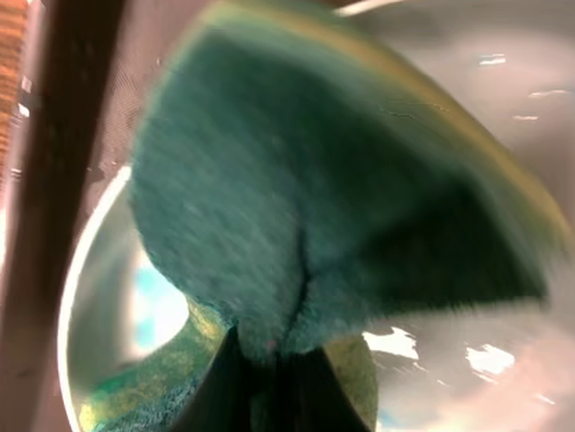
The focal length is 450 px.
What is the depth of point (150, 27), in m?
0.099
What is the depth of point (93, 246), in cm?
11.3
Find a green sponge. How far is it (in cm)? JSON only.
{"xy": [338, 209], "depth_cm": 8.3}
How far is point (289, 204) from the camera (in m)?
0.083
